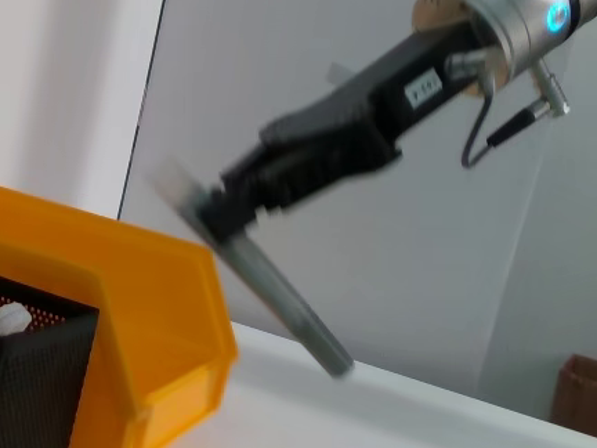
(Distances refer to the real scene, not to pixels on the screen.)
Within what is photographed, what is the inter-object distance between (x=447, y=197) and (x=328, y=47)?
0.191 meters

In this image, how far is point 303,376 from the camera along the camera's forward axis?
0.729m

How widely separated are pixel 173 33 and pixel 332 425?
1.493 feet

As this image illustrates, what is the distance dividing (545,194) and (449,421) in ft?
7.279

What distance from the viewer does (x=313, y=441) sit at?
1.933ft

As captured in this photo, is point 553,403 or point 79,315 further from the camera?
point 553,403

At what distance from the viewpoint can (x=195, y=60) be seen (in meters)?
0.876

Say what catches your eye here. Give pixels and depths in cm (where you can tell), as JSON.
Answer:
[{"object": "yellow bin", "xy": [134, 320], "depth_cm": 53.7}, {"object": "knife", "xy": [288, 302]}, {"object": "pen holder", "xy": [13, 418], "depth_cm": 33.1}]

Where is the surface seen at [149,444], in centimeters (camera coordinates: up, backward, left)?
(-11.3, -42.8, 7.6)

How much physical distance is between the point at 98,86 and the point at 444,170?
0.344m

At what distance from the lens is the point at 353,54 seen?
0.847 metres

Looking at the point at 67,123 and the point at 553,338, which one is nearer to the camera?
the point at 67,123

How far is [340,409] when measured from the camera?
66.8cm

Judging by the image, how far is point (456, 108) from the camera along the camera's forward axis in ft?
2.737

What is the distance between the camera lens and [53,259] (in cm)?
40.2

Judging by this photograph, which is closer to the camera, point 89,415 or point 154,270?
point 89,415

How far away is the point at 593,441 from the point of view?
74.6 cm

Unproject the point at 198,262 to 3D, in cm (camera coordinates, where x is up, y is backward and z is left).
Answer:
(-2.4, -52.6, 6.3)
